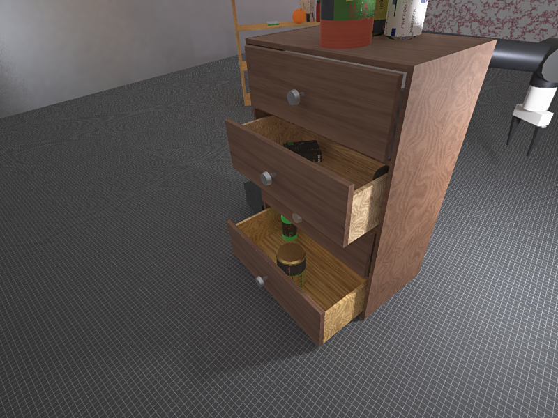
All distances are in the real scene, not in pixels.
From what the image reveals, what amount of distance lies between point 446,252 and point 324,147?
1.554 feet

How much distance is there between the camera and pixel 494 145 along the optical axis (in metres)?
1.370

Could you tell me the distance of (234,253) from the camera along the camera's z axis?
35.43 inches

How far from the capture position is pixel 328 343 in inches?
26.85

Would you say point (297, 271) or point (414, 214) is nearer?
point (414, 214)

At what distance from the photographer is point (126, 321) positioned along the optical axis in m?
0.757

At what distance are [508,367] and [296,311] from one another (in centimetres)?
44.8

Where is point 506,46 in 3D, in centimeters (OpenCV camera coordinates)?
(65.7, -47.0, 86.9)

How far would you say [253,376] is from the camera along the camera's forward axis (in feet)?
2.081

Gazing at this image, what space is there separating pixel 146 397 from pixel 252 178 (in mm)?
507

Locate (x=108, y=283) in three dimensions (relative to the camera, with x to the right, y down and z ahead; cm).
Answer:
(-48.7, 21.2, 86.0)

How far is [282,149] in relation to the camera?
54.8 centimetres

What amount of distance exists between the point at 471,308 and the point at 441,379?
0.209 metres

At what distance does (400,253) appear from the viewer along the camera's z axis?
26.00 inches

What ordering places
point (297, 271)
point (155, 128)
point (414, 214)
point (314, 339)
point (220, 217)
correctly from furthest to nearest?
point (155, 128), point (220, 217), point (297, 271), point (314, 339), point (414, 214)

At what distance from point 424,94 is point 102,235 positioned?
3.419 feet

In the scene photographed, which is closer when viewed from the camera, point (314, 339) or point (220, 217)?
point (314, 339)

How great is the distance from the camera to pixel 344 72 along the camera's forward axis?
0.456 m

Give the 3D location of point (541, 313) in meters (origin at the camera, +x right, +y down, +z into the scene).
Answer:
(0.618, 0.245, 0.709)

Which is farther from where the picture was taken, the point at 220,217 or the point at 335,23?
the point at 220,217

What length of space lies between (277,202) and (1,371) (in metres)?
0.739

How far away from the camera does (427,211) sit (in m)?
0.641

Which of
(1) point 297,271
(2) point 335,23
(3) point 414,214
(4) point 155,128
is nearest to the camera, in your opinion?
(2) point 335,23
